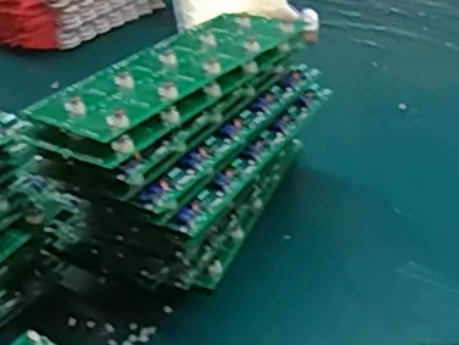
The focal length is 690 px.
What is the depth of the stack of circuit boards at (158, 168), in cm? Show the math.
Opposite edges: (23, 111), (316, 109)
Real span ≈ 25.0 cm
Span in the image = √((316 − 23)² + (111 − 109)²) = 293 px
Depth = focal length × real span / span in the image = 690 × 25.0 / 293 = 58.9 cm
